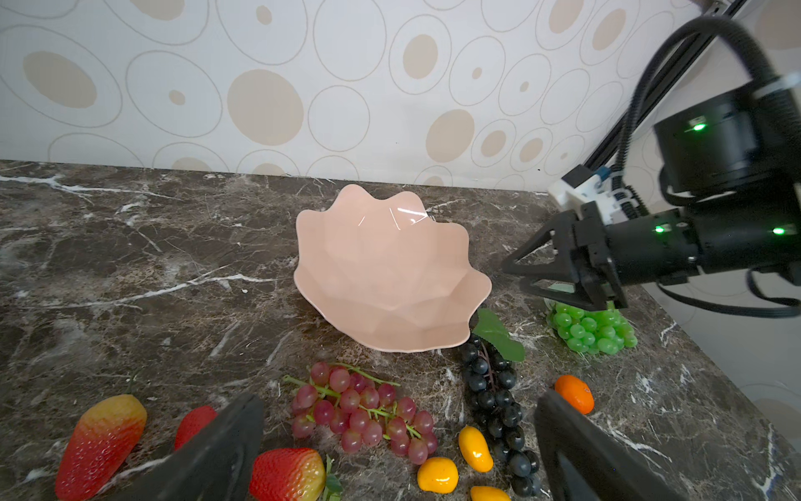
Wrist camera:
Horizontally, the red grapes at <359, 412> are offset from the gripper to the left.
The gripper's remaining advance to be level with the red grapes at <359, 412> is 10.4 centimetres.
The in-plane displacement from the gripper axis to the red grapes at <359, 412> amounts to 3.2 centimetres left and 14.8 centimetres down.
